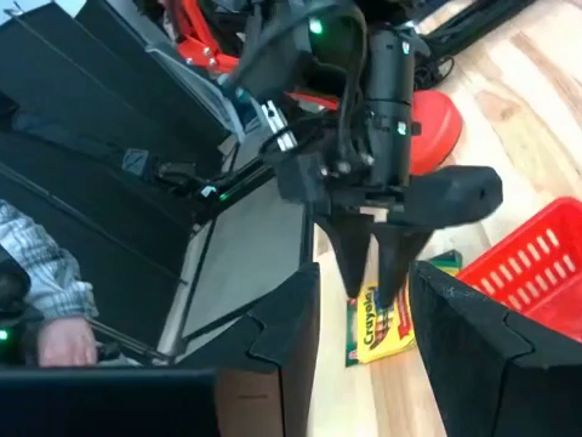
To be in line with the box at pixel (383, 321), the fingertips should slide 3.1 centimetres right.
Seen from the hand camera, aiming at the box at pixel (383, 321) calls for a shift down.
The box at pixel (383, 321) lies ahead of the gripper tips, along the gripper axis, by 18.5 centimetres.
